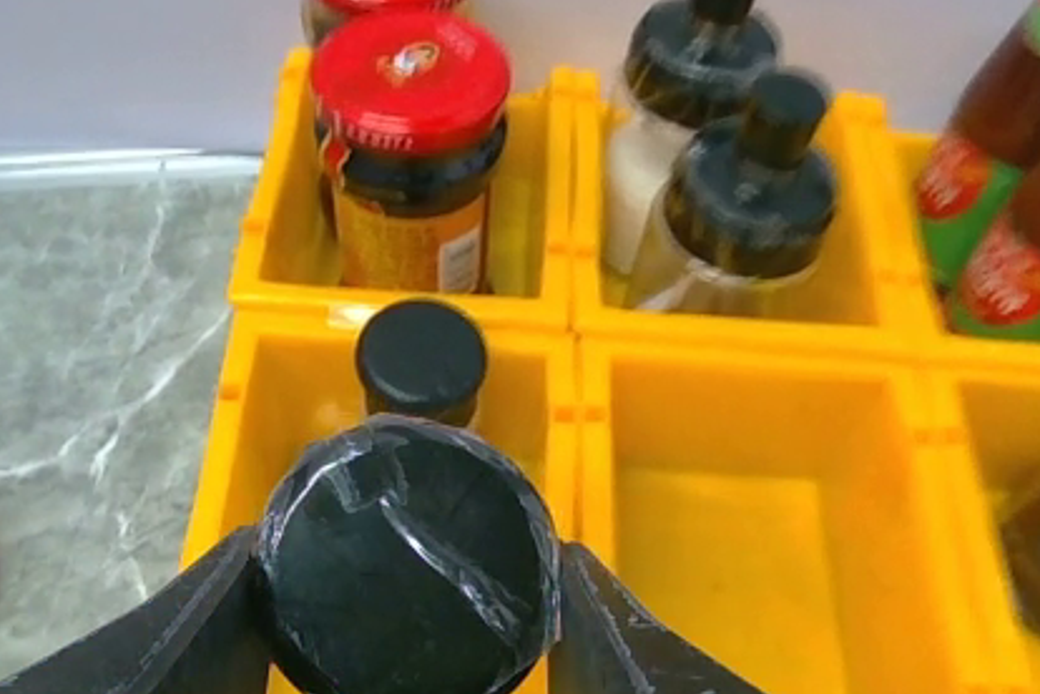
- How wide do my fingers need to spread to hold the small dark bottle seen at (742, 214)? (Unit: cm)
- 5.5 centimetres
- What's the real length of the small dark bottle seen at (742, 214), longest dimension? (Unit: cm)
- 8.3 centimetres
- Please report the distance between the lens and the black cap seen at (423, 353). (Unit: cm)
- 30.0 centimetres
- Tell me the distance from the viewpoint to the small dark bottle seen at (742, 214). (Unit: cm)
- 32.5 centimetres
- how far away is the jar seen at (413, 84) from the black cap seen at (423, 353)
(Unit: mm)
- 88 millimetres
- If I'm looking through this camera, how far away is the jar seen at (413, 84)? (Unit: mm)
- 312 millimetres
